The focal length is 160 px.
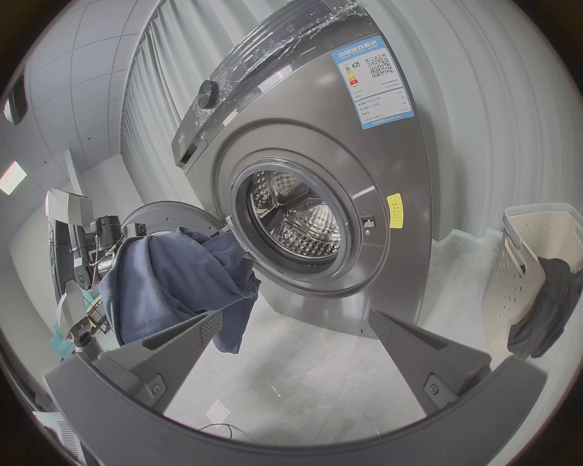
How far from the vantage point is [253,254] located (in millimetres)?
503

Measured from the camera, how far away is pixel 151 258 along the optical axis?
15.9 cm

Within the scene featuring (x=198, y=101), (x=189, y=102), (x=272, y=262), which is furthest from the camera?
(x=189, y=102)

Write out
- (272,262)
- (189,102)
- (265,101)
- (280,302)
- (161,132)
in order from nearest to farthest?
1. (265,101)
2. (272,262)
3. (280,302)
4. (189,102)
5. (161,132)

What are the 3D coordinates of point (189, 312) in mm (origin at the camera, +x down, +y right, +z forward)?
(105, -134, 170)

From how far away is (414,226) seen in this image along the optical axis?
19.7 centimetres

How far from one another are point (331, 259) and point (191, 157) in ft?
1.58

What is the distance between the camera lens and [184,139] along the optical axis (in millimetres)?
332

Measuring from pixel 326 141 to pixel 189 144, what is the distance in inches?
13.69

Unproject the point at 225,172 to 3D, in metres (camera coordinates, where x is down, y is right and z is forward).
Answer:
(-0.145, -0.161, 0.352)

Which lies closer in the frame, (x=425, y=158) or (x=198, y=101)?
(x=425, y=158)

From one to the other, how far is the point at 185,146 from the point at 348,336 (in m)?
0.80

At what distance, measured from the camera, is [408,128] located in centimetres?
13.8

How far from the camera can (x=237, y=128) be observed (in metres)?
0.25

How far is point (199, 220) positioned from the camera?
1.331 ft

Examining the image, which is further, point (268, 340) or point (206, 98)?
point (268, 340)

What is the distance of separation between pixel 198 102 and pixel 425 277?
0.56 meters

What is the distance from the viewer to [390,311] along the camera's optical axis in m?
0.32

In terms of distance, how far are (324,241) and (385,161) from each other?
16.78 inches

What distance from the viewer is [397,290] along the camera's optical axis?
27.6cm

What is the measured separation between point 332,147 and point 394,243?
17.9cm

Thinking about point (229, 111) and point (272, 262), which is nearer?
point (229, 111)

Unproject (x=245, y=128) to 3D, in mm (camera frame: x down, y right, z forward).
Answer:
(-188, -83, 246)
